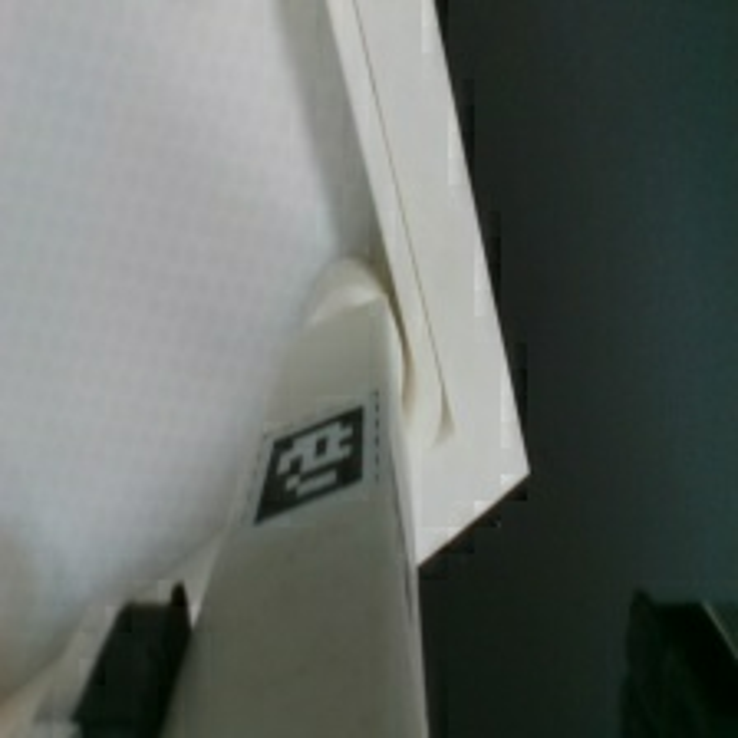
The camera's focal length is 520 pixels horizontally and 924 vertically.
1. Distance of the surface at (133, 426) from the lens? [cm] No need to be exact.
It's about 19 cm away.
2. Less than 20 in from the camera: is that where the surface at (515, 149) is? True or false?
True.
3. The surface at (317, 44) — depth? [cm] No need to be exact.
It's about 17 cm away.
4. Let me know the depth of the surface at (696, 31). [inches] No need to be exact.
Roughly 7 in from the viewpoint.
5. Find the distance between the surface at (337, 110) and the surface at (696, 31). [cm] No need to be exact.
13 cm or so.
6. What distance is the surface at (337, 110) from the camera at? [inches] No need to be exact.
Roughly 7 in.
